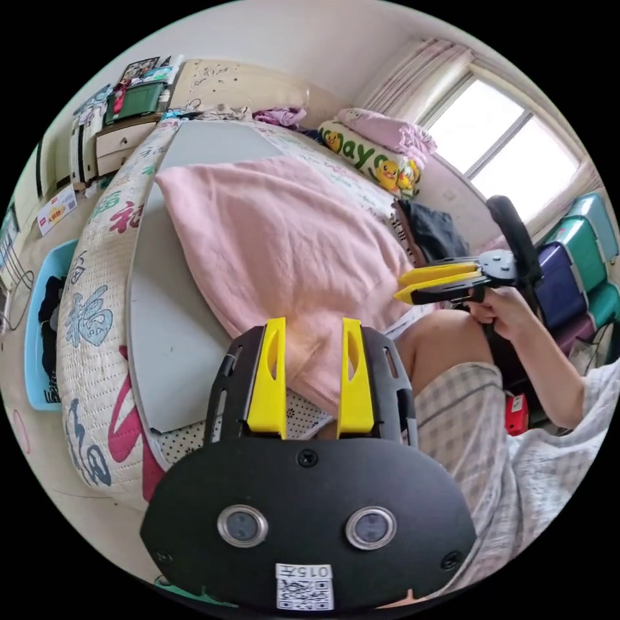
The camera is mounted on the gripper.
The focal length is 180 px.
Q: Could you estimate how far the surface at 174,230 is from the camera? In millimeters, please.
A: roughly 188 mm
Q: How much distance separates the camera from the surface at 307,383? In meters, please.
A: roughly 0.171 m
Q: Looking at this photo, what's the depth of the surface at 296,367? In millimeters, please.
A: roughly 173 mm
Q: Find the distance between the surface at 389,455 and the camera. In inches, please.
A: roughly 1.7 in
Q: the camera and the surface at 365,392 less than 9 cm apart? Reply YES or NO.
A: YES
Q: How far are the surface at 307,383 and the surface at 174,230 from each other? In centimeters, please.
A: roughly 26.0 cm
